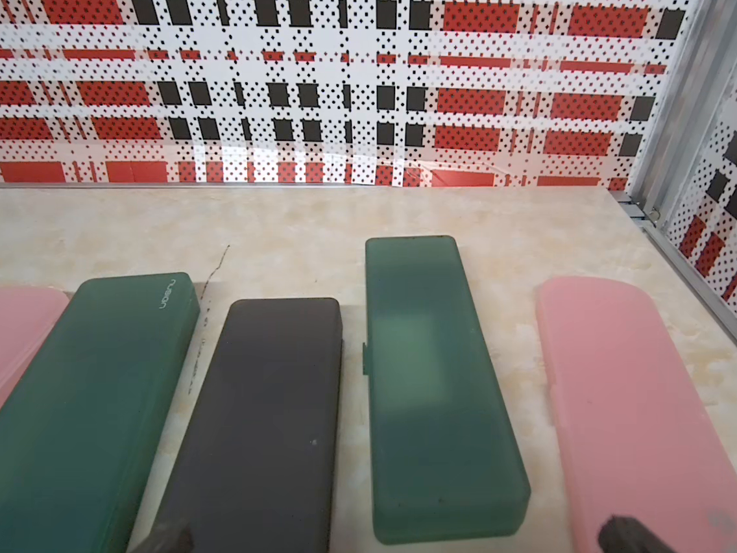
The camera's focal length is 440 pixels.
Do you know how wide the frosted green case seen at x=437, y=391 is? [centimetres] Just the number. 6.9
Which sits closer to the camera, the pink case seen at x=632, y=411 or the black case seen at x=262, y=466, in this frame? black case
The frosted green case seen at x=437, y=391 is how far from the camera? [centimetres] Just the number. 23.0
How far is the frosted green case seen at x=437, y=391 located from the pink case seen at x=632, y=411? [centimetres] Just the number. 11.8
